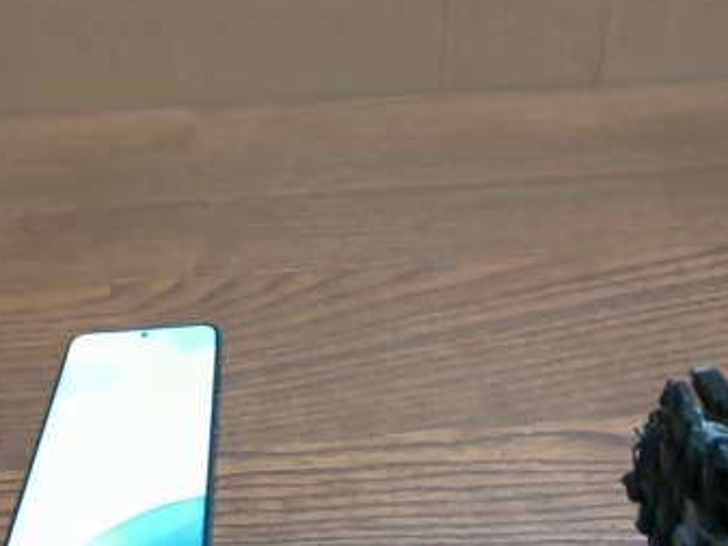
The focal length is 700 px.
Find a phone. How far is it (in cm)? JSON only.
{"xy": [113, 514], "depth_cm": 26.9}
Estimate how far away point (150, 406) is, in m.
0.317
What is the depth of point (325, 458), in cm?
29.7
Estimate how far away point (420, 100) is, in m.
0.622
